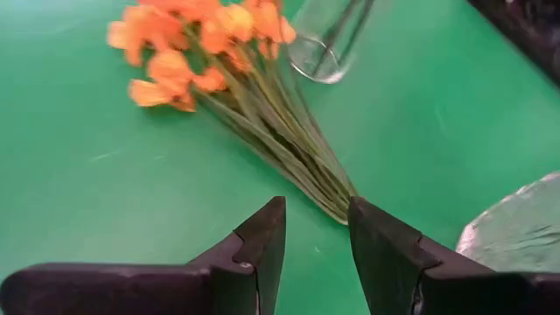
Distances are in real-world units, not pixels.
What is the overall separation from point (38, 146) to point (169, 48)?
83 mm

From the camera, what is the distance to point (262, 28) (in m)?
0.187

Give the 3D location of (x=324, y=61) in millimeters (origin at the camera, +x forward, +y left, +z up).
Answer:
(248, -36, 87)

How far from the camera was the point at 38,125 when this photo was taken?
136mm

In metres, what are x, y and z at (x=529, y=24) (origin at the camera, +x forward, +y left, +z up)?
(0.458, -0.403, 0.221)

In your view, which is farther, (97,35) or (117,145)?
(97,35)

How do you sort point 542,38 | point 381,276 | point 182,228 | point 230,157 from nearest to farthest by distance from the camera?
point 381,276 → point 182,228 → point 230,157 → point 542,38

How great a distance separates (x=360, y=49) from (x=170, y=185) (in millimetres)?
227

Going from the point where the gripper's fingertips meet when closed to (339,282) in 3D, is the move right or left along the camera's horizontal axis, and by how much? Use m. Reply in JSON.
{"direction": "right", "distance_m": 0.023}

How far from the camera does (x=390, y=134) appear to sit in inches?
9.35

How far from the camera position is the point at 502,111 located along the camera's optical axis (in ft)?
1.112

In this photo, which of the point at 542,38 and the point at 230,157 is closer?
the point at 230,157

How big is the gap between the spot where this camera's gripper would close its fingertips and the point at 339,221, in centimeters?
7.6

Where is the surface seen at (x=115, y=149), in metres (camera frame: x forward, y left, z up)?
(0.147, 0.087, 0.006)

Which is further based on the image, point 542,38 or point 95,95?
point 542,38

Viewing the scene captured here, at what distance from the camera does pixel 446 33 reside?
0.386m

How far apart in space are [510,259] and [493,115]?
0.218m

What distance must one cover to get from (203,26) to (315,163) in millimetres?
113

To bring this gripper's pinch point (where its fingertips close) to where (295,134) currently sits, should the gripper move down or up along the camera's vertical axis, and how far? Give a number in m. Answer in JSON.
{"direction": "up", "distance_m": 0.037}

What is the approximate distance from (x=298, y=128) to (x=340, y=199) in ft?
0.183

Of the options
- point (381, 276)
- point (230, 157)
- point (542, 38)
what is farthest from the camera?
point (542, 38)

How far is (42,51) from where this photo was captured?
0.509 feet

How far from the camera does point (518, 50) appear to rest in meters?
0.467

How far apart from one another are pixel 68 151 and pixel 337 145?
160 millimetres

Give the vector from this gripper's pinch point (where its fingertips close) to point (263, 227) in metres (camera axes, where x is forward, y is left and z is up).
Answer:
(-0.033, 0.015, 0.001)

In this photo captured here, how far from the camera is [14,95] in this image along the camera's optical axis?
0.454ft

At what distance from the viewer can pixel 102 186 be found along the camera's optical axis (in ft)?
0.444
